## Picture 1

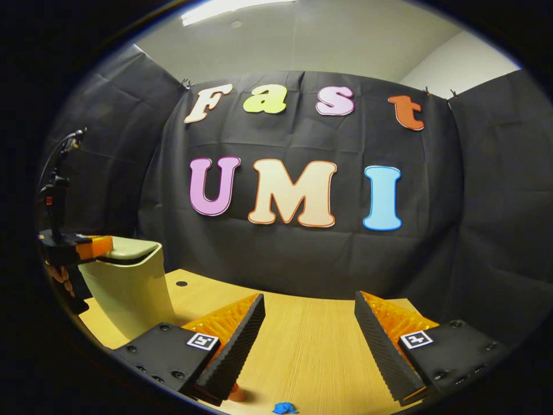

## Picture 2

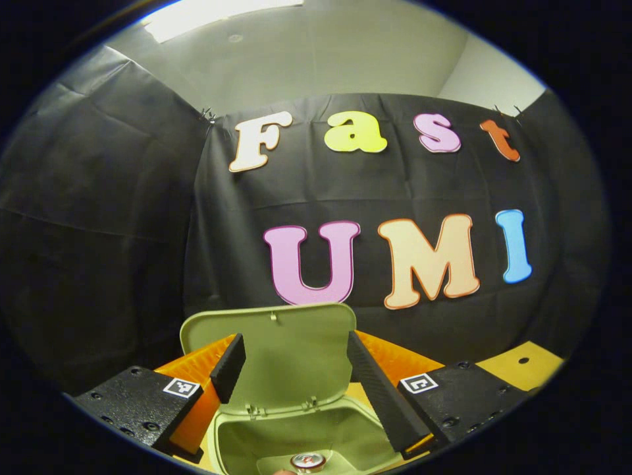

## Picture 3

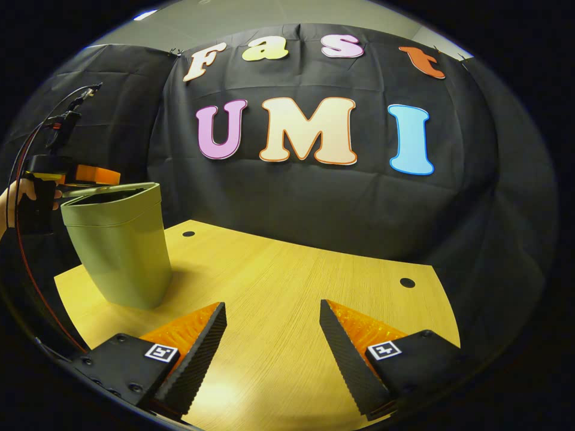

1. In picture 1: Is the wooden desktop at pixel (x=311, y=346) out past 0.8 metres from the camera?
No.
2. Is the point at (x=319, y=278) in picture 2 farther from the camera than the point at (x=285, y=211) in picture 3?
No.
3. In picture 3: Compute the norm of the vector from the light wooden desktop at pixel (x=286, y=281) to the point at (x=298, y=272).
Around 0.058 metres.
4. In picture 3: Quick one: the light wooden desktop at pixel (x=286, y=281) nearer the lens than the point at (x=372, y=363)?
No.
